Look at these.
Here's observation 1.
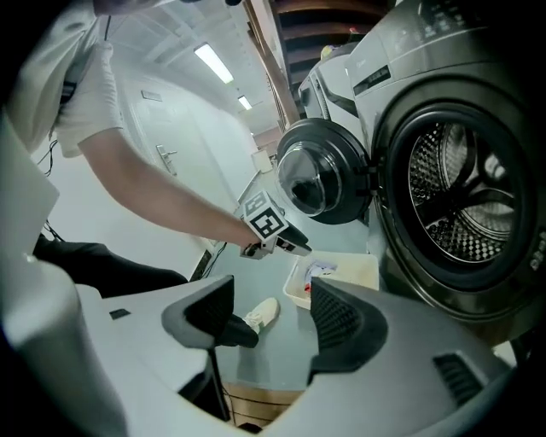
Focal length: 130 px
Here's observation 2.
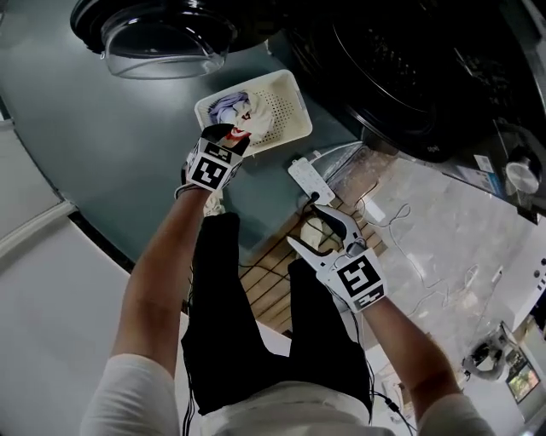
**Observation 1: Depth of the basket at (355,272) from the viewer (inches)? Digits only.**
19.6

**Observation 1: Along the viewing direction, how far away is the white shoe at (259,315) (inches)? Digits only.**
18.9

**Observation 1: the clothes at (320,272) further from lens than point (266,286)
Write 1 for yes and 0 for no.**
0

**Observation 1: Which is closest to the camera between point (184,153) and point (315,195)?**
point (315,195)

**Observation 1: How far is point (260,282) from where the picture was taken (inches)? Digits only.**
27.4

